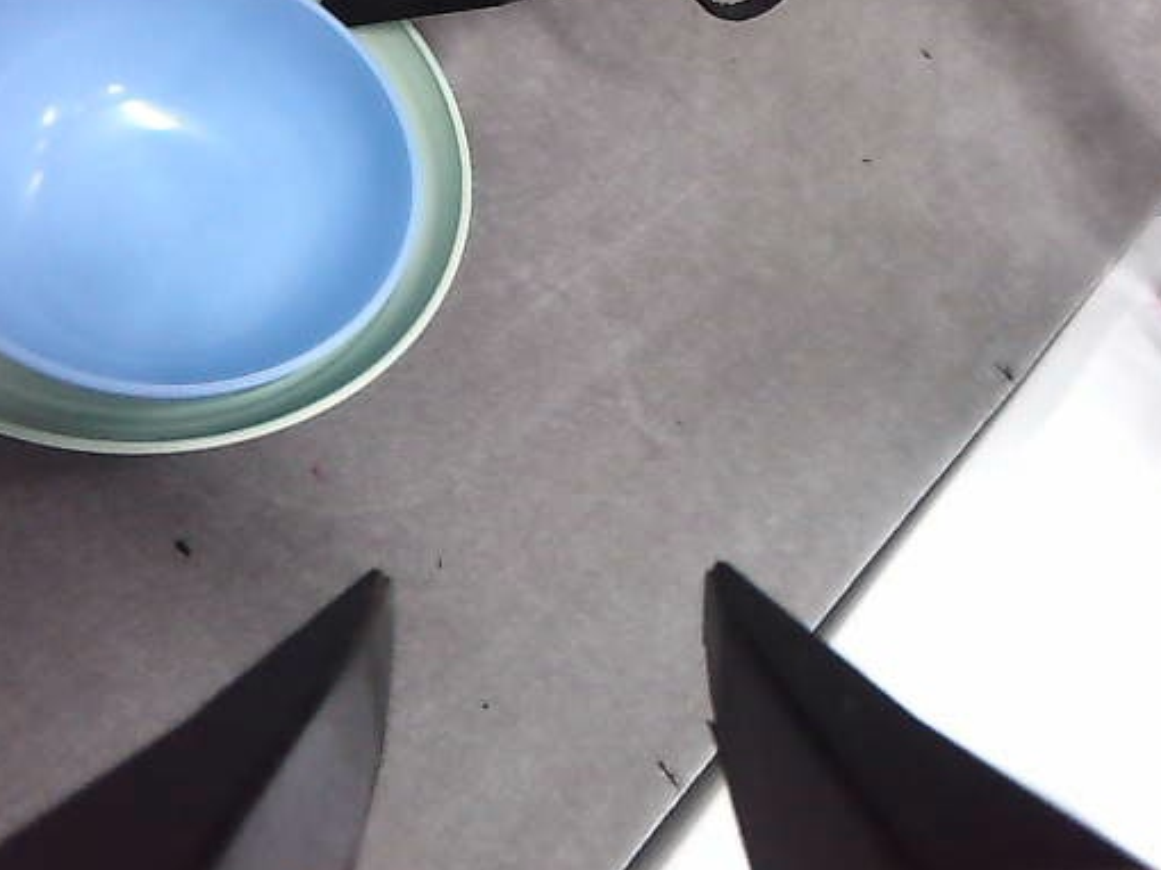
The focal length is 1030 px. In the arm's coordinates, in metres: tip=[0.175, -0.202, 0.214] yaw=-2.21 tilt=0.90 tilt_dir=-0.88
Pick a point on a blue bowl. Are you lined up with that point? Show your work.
Blue bowl: pixel (149, 178)
Going straight down, the gripper lands at: (365, 785)
Error right in the picture ≈ -0.085 m
Error up in the picture ≈ 0.173 m
Picture right, in the arm's axes = (cos(yaw), sin(yaw)) = (cos(-2.21), sin(-2.21)) = (-0.597, -0.803)
Picture up, in the arm's axes = (-sin(yaw), cos(yaw)) = (0.803, -0.597)
Move = error right × picture right + error up × picture up = -0.085 × (-0.597, -0.803) + 0.173 × (0.803, -0.597) = (0.190, -0.035) m
Goal = tip + move = (0.175, -0.202) + (0.190, -0.035) = (0.365, -0.237) m
Length of the move = √(0.190² + (-0.035)²) = 0.193 m
Lined up (within 0.02 m)? 0.193 ≥ 0.02, so no
